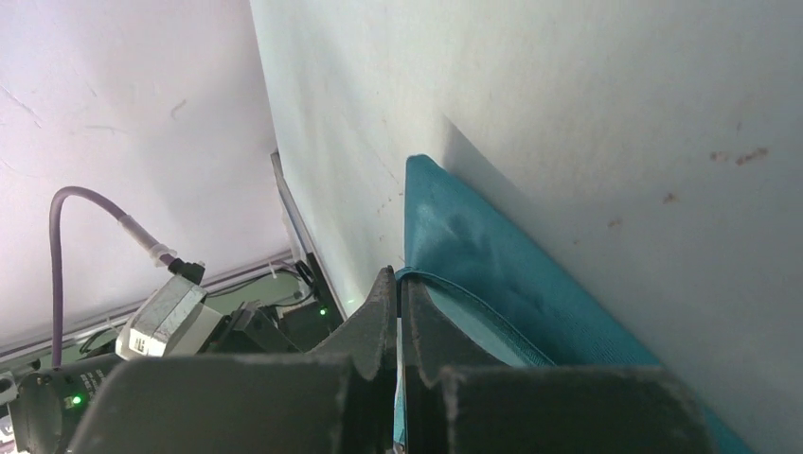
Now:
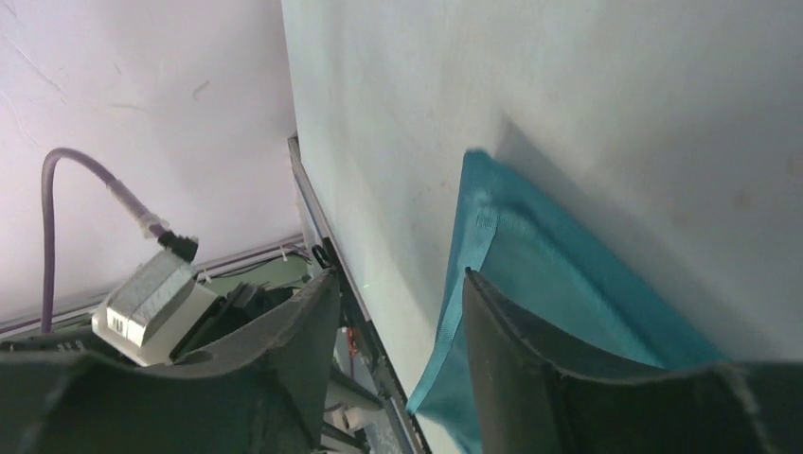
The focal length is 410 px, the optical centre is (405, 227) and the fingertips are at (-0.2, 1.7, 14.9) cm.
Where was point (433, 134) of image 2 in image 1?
[388, 142]
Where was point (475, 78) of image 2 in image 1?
[418, 79]
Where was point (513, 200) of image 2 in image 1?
[454, 201]
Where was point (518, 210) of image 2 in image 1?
[459, 212]
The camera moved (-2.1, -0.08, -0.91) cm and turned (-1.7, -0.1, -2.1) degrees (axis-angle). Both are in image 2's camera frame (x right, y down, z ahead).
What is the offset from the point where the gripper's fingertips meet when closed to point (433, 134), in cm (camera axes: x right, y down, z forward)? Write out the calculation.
Match in image 1: (388, 142)
Lens distortion: small
Corrected for the turn = (388, 142) rotated by (1.7, 0.1, 2.1) degrees = (392, 129)
Disparity in x = 392 - 433 = -41 px
Pixels from centre = 392 - 405 = -13 px
Depth = (focal length × move right - pixels from centre × move ahead) / disparity = (410 × (-2.1) - (-13) × (-0.91)) / (-41) = (-861 - 11.83) / (-41) = -872.83 / (-41) = 21.3 cm
Right of the camera = (x - centre x) × depth / focal length = (433 - 405) × 21.3 / 410 = 1.5 cm
Down from the camera = (y - centre y) × depth / focal length = (134 - 227) × 21.3 / 410 = -4.8 cm
From the fingertips = (right, down, depth) - fingertips = (1.5, -4.8, 21.3) - (-0.2, 1.7, 14.9) = (1.7, -6.5, 6.4) cm
Is that point where the fingertips would close? no
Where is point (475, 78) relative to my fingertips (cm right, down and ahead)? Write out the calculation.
Match in image 1: (418, 79)
Lens distortion: small
Corrected for the turn = (418, 79) rotated by (1.7, 0.1, 2.1) degrees = (425, 66)
Disparity in x = 425 - 475 = -50 px
Pixels from centre = 425 - 405 = 20 px
Depth = (focal length × move right - pixels from centre × move ahead) / disparity = (410 × (-2.1) - 20 × (-0.91)) / (-50) = (-861 - (-18.2)) / (-50) = -842.8 / (-50) = 16.9 cm
Right of the camera = (x - centre x) × depth / focal length = (475 - 405) × 16.9 / 410 = 2.9 cm
Down from the camera = (y - centre y) × depth / focal length = (78 - 227) × 16.9 / 410 = -6.1 cm
From the fingertips = (right, down, depth) - fingertips = (2.9, -6.1, 16.9) - (-0.2, 1.7, 14.9) = (3.1, -7.8, 2.0) cm
Is that point where the fingertips would close? no
